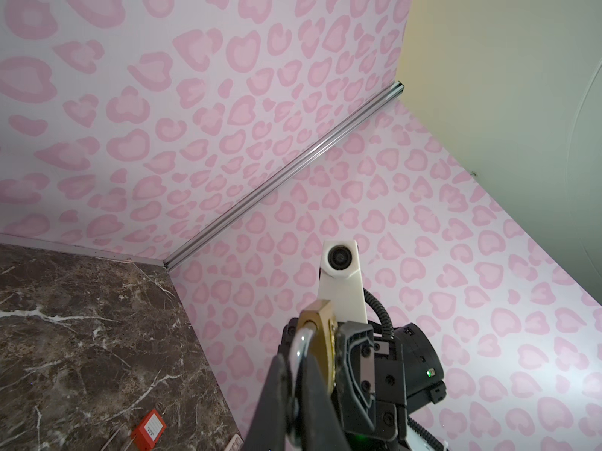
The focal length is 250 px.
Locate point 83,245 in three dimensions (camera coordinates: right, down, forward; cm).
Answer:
(-49.6, 4.2, 55.6)

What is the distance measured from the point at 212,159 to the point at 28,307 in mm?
414

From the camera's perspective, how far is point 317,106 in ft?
2.32

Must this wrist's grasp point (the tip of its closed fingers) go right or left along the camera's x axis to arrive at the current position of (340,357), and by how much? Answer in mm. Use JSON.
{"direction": "right", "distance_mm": 26}

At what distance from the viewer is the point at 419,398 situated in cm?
25.3

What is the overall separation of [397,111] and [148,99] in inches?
29.23

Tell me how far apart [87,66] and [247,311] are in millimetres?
659

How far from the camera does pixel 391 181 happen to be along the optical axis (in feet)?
2.67

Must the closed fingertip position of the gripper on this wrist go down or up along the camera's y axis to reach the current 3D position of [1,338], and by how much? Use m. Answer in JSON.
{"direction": "down", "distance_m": 0.092}

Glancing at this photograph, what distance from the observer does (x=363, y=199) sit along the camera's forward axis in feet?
2.67

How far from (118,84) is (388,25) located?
24.58 inches

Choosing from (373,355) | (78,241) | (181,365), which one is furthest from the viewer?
(181,365)

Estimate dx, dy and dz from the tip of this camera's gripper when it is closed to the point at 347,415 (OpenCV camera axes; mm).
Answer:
(32, 57, 60)

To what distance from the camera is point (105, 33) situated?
318 millimetres

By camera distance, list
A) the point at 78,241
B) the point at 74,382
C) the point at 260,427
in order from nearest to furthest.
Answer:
the point at 260,427
the point at 74,382
the point at 78,241

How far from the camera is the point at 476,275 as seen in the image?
2.389 ft

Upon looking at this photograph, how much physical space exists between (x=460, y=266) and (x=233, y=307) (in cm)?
68.9

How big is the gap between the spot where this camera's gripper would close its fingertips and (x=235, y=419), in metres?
0.81

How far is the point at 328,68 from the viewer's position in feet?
2.04

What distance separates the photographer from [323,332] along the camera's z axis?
0.12 meters

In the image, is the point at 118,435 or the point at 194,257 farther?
the point at 194,257

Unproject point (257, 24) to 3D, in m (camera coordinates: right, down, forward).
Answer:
(-0.076, -0.328, 0.436)

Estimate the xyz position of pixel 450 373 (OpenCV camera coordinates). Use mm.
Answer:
(394, 367, 685)

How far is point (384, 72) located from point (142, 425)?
98.2 centimetres

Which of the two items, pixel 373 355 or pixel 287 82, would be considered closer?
pixel 373 355

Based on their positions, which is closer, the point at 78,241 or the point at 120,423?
the point at 120,423

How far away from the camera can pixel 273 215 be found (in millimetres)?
843
